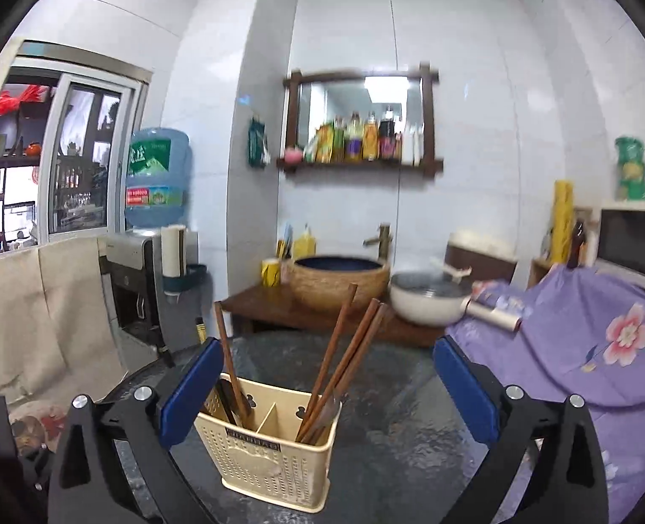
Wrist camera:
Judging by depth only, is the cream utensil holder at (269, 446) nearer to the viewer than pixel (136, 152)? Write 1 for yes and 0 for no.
1
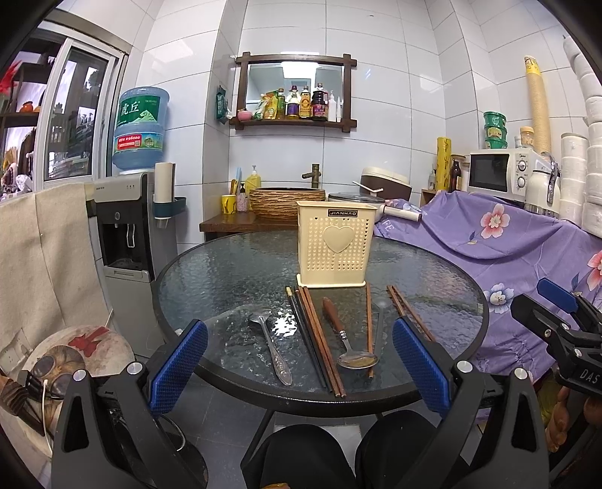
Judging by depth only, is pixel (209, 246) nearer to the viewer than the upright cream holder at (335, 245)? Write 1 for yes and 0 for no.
0
